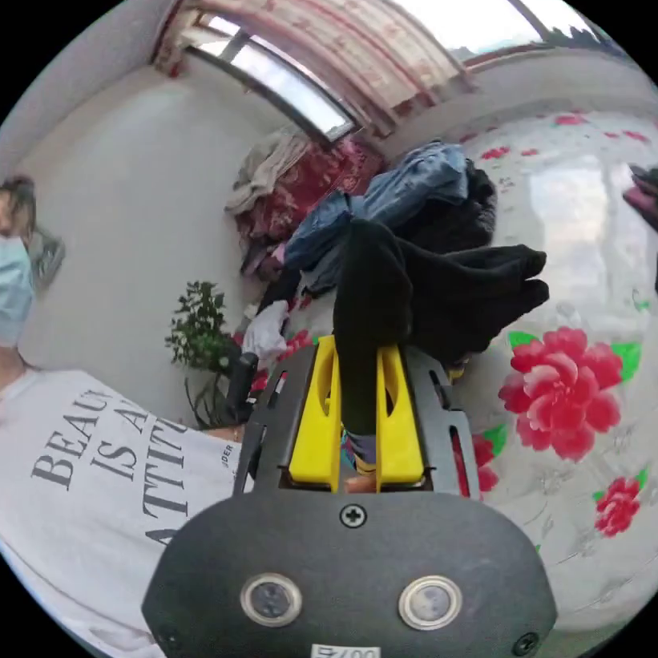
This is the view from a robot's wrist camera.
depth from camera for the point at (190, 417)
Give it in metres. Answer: 1.265 metres
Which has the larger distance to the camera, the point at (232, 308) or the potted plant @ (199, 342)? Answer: the point at (232, 308)
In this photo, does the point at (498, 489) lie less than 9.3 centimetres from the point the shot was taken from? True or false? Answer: false
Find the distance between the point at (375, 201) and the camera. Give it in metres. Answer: 0.635 metres
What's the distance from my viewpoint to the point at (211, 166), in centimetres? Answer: 136.7 centimetres
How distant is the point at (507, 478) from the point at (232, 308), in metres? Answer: 1.631 metres
